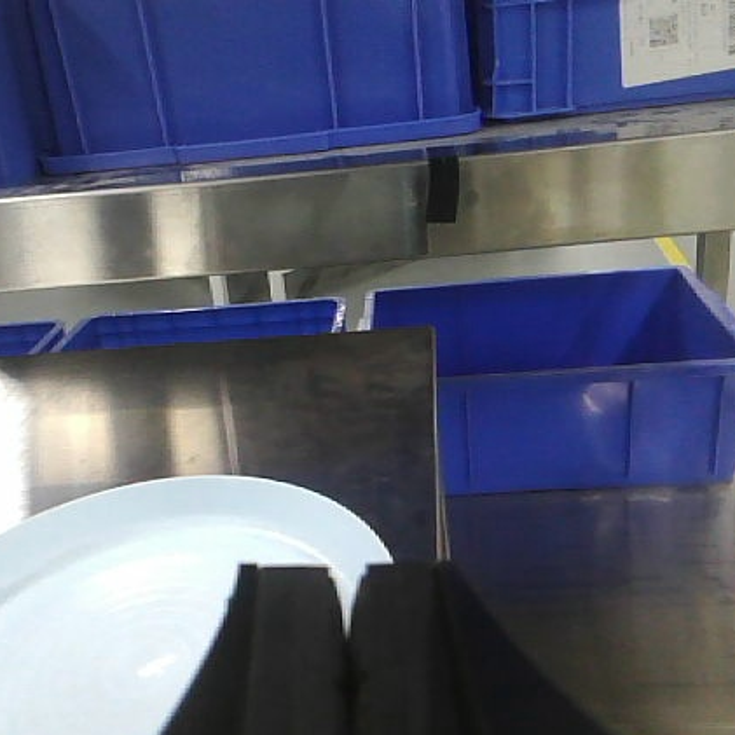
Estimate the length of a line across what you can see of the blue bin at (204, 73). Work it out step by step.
Real span ~ 30.1 cm
Endpoints: (47, 86), (466, 53)
Apparent span = sqrt((466 - 47)**2 + (86 - 53)**2) = 420 px
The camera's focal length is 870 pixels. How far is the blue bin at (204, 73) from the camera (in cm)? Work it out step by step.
Depth = focal length * real span / apparent span = 870 * 30.1 / 420 = 62.4 cm
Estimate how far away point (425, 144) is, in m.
0.599
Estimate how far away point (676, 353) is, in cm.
120.0
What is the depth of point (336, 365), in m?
0.515
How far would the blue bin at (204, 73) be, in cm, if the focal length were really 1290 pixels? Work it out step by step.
Depth = focal length * real span / apparent span = 1290 * 30.1 / 420 = 92.5 cm
